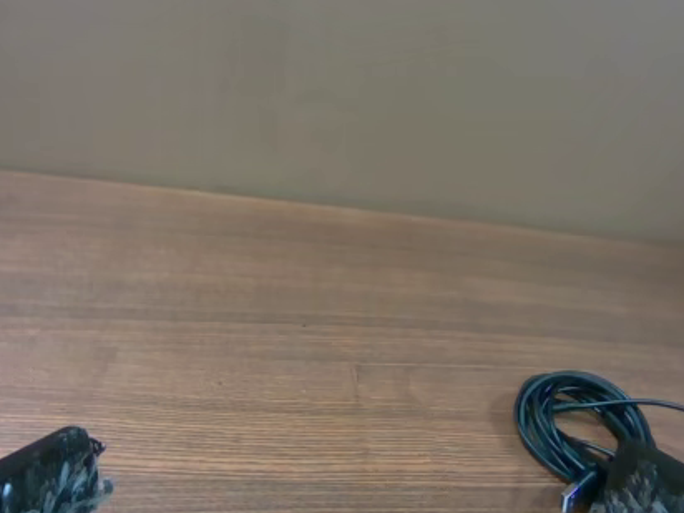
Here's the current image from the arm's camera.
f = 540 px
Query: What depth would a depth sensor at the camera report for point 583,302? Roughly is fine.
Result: 52 cm
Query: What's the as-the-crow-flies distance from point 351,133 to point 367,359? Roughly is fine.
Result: 30 cm
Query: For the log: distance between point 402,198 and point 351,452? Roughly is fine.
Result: 39 cm
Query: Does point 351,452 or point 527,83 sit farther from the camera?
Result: point 527,83
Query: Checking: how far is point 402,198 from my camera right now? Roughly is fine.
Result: 65 cm
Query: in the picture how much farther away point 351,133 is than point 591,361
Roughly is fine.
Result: 17 cm
